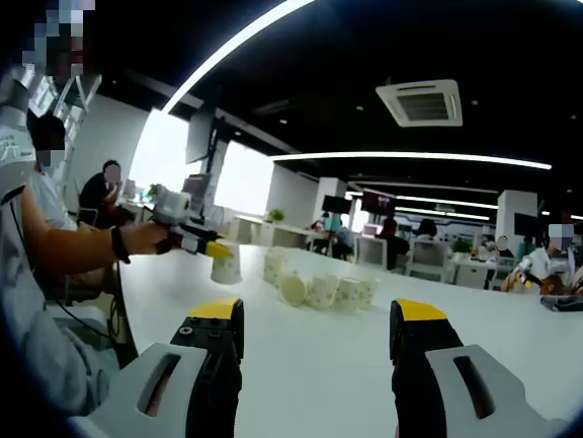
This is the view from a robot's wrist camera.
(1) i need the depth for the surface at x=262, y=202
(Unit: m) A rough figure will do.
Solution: From the lens, the surface at x=262, y=202 is about 6.17 metres away.
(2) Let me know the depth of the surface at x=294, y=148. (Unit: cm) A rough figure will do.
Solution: The surface at x=294, y=148 sits 533 centimetres from the camera.
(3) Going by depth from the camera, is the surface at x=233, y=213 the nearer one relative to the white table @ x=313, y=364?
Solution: Nope.
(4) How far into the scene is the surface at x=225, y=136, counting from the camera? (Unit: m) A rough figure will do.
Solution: The surface at x=225, y=136 appears at a camera distance of 5.08 metres.
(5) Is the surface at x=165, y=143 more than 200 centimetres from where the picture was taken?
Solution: Yep.
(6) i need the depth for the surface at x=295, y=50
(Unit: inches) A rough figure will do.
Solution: From the viewpoint of this photo, the surface at x=295, y=50 is 81 inches away.
